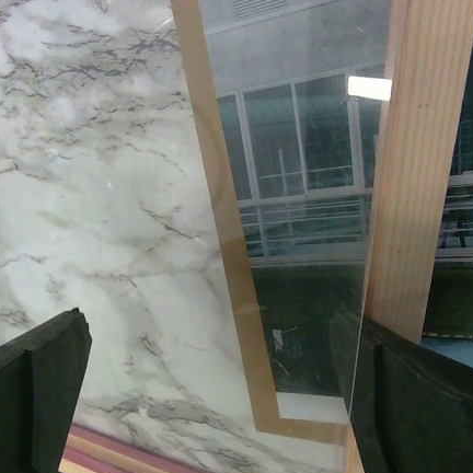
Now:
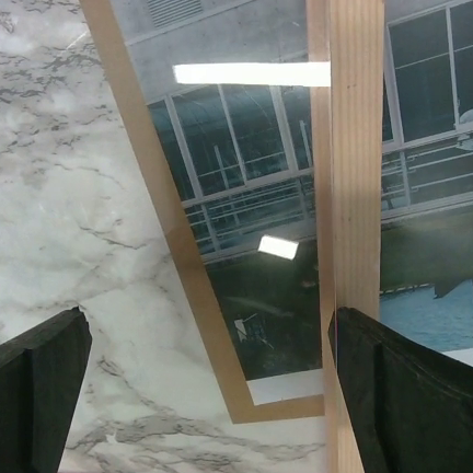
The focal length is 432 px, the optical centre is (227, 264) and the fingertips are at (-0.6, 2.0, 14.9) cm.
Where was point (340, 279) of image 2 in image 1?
[379, 311]
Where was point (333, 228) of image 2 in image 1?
[379, 256]
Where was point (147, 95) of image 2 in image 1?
[218, 88]
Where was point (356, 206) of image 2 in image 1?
[409, 238]
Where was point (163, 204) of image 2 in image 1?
[220, 199]
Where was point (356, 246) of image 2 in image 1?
[402, 281]
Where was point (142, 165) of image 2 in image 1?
[205, 158]
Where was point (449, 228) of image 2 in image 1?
out of view
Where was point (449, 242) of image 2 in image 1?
out of view
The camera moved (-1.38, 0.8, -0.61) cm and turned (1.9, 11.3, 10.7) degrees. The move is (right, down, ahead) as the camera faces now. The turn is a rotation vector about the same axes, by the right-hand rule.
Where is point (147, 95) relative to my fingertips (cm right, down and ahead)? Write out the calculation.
Match in image 1: (218, 88)
Lens distortion: small
Without the rotation = (218, 88) rotated by (-1.9, -11.3, -10.7) degrees = (100, 112)
Disparity in x = 100 - 147 = -47 px
Pixels from centre = 100 - 227 = -127 px
Depth = (focal length × move right - pixels from centre × move ahead) / disparity = (432 × (-1.38) - (-127) × (-0.61)) / (-47) = (-596.16 - 77.47) / (-47) = -673.63 / (-47) = 14.3 cm
Right of the camera = (x - centre x) × depth / focal length = (147 - 227) × 14.3 / 432 = -2.6 cm
Down from the camera = (y - centre y) × depth / focal length = (95 - 264) × 14.3 / 432 = -5.6 cm
Offset = (right, down, depth) - fingertips = (-2.6, -5.6, 14.3) - (-0.6, 2.0, 14.9) = (-2.0, -7.6, -0.6) cm
Between the fingers? no
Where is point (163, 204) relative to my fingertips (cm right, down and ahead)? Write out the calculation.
Match in image 1: (220, 199)
Lens distortion: small
Without the rotation = (220, 199) rotated by (-1.9, -11.3, -10.7) degrees = (123, 223)
Disparity in x = 123 - 163 = -40 px
Pixels from centre = 123 - 227 = -104 px
Depth = (focal length × move right - pixels from centre × move ahead) / disparity = (432 × (-1.38) - (-104) × (-0.61)) / (-40) = (-596.16 - 63.44) / (-40) = -659.6 / (-40) = 16.5 cm
Right of the camera = (x - centre x) × depth / focal length = (163 - 227) × 16.5 / 432 = -2.4 cm
Down from the camera = (y - centre y) × depth / focal length = (204 - 264) × 16.5 / 432 = -2.3 cm
Offset = (right, down, depth) - fingertips = (-2.4, -2.3, 16.5) - (-0.6, 2.0, 14.9) = (-1.8, -4.3, 1.6) cm
Between the fingers? no
